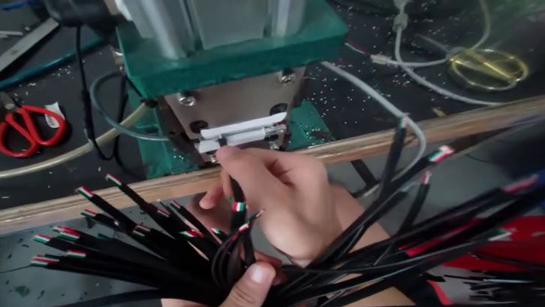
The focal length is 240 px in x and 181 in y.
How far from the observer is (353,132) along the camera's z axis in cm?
27.1

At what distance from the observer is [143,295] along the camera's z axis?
102mm

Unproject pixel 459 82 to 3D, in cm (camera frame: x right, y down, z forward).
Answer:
(20.5, -10.0, 32.4)

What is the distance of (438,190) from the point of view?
1.103 meters

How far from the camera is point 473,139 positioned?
469 mm

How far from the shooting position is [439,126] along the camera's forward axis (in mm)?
257

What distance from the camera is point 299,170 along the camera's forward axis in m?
0.152

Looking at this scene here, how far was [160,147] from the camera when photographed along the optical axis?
0.218 m

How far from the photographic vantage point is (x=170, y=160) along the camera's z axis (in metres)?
0.211

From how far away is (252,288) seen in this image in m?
0.127
